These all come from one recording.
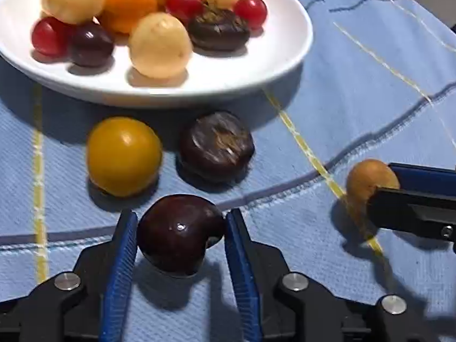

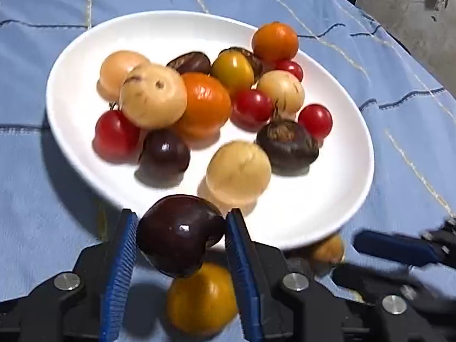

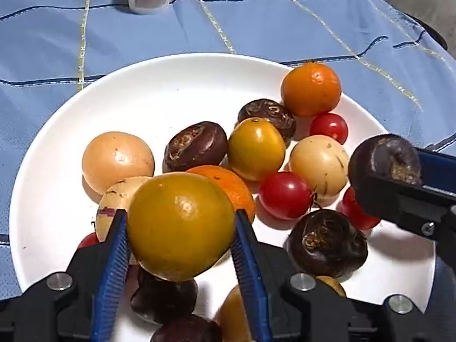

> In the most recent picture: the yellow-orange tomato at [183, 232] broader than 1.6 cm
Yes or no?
yes
